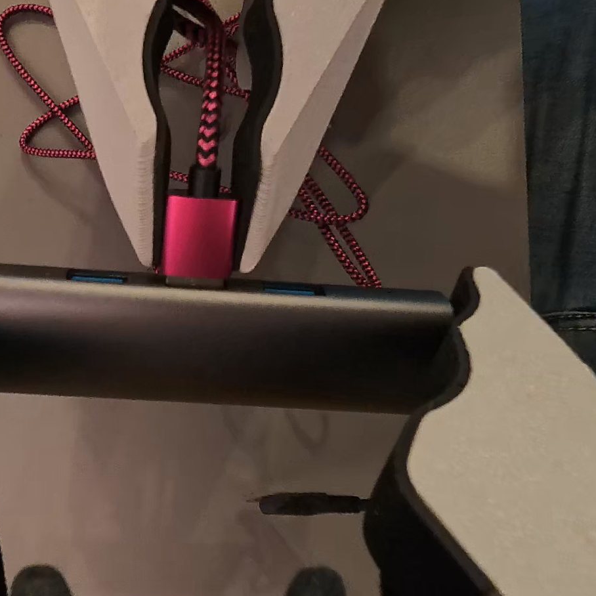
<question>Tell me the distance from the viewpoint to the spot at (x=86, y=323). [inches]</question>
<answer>~3.9 in</answer>
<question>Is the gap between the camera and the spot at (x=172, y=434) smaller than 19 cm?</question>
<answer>No</answer>
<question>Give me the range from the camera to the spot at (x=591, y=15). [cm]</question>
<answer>~38.1 cm</answer>
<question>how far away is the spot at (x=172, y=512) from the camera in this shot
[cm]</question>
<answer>~25.8 cm</answer>
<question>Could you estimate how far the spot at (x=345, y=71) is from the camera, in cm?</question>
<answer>~10.6 cm</answer>
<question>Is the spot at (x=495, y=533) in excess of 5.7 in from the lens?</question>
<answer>No</answer>
